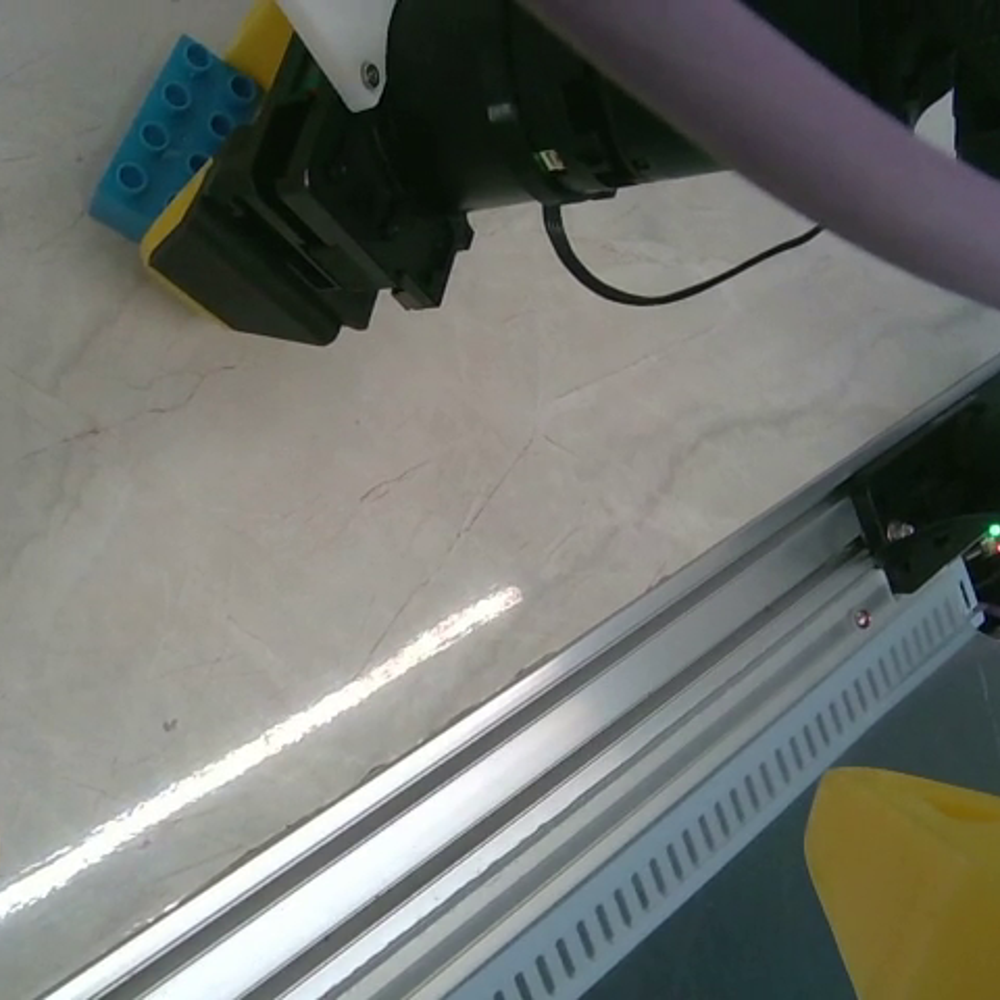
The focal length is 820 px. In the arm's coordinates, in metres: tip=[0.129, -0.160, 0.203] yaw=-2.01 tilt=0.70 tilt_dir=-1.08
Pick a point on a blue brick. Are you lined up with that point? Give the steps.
Blue brick: at (159, 136)
Spot straight below the gripper: (128, 662)
Gap right in the picture ≈ 0.001 m
Gap up in the picture ≈ 0.164 m
Picture right, in the arm's axes = (cos(yaw), sin(yaw)) = (cos(-2.01), sin(-2.01)) = (-0.425, -0.905)
Picture up, in the arm's axes = (-sin(yaw), cos(yaw)) = (0.905, -0.425)
Move = gap right × picture right + gap up × picture up = 0.001 × (-0.425, -0.905) + 0.164 × (0.905, -0.425) = (0.148, -0.071) m
Goal = tip + move = (0.129, -0.160) + (0.148, -0.071) = (0.277, -0.231) m
Length of the move = √(0.148² + (-0.071)²) = 0.164 m
Lined up (within 0.02 m)? 0.164 ≥ 0.02, so no
